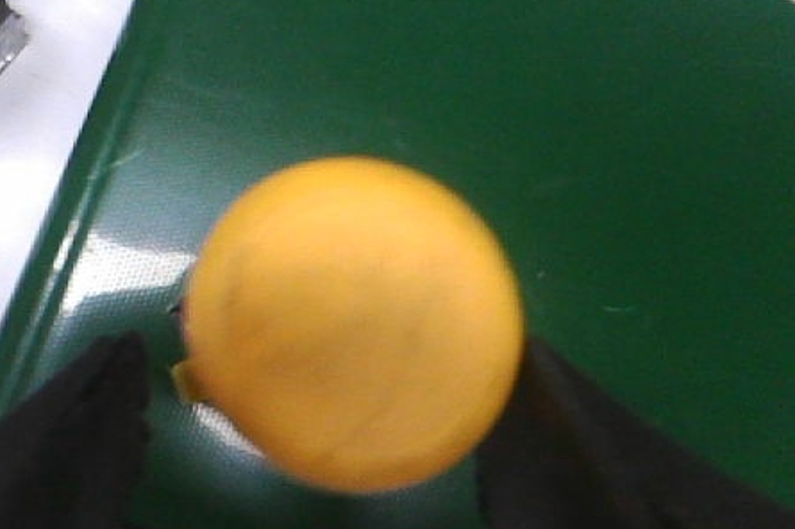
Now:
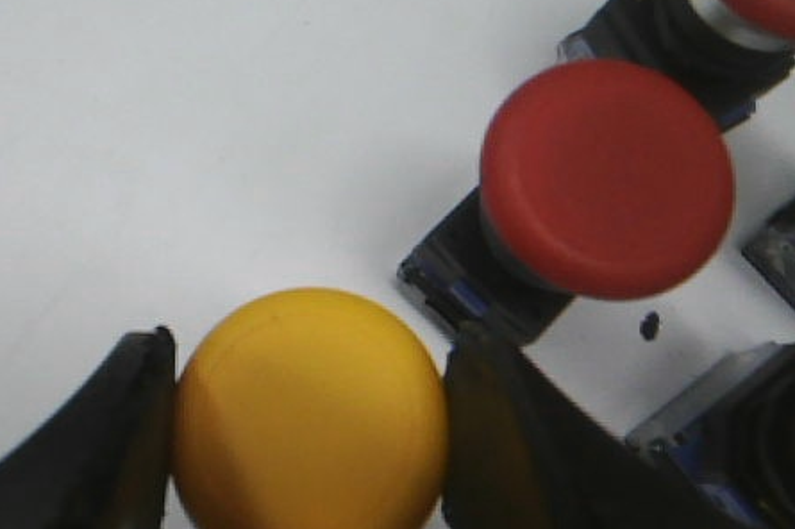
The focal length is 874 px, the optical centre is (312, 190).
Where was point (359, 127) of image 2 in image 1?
out of view
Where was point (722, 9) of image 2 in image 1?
out of view
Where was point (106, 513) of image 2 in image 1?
on the gripper
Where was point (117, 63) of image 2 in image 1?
out of view
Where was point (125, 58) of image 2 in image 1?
out of view
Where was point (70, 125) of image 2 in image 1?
out of view
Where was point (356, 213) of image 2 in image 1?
out of view
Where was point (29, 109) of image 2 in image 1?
out of view
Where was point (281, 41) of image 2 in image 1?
out of view
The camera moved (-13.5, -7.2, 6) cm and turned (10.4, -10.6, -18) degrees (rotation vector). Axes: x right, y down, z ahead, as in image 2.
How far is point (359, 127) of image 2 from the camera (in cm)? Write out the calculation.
Same point in image 1: out of view, so can't triangulate
Estimated depth ≈ 21.4 cm
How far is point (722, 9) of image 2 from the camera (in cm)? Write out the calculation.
Same point in image 1: out of view, so can't triangulate
Estimated depth ≈ 15.2 cm
